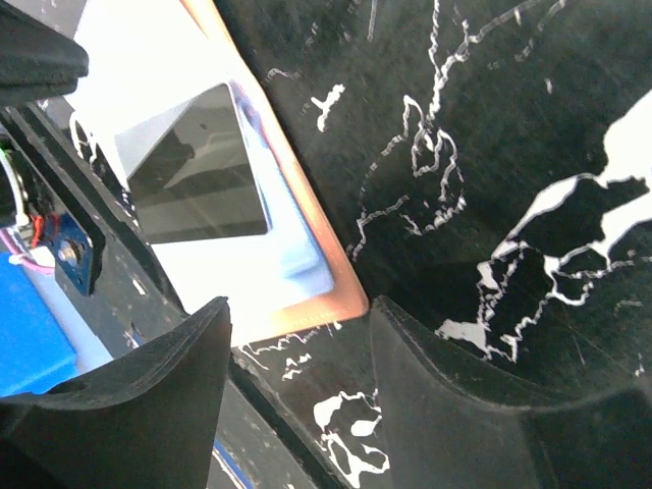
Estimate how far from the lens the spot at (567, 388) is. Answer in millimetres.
It's 122 mm away.
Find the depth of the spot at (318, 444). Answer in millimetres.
About 206 mm.
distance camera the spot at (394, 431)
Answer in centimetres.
Approximately 11.4 cm.
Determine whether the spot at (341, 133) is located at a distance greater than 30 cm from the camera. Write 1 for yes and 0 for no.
0
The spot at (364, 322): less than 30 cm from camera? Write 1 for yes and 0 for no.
1
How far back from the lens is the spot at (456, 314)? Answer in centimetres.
Its depth is about 13.5 cm.
